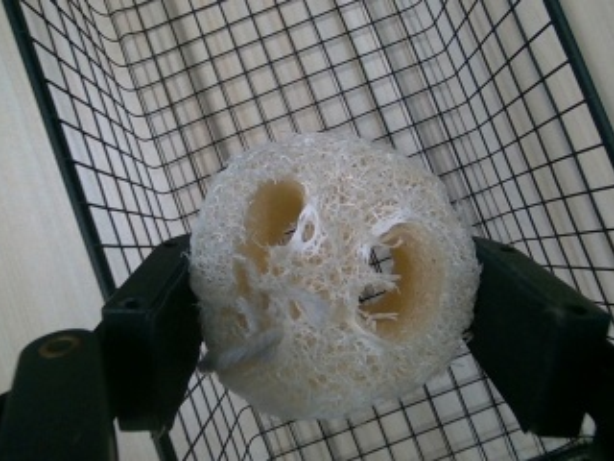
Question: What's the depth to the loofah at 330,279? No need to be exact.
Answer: Roughly 72 millimeters.

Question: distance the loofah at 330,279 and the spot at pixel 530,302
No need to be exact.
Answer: Roughly 33 millimeters.

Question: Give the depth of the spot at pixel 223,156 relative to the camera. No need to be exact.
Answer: 196 millimeters, roughly.

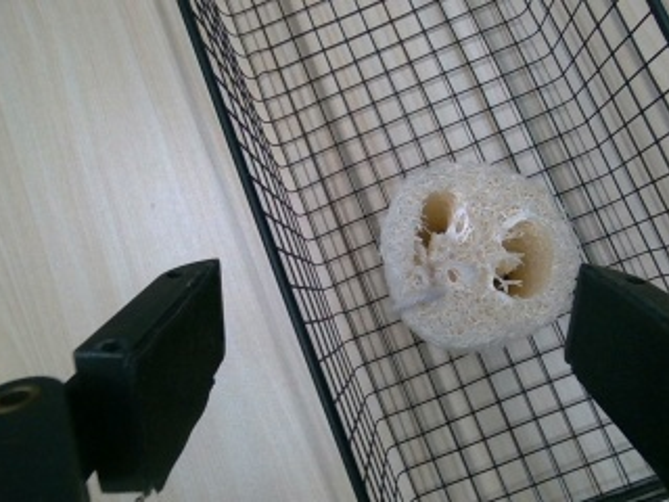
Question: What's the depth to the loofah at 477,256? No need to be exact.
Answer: Roughly 137 millimeters.

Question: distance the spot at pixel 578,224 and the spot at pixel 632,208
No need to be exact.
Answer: Roughly 26 millimeters.

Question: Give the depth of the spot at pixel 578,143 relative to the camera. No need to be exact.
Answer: 215 millimeters, roughly.

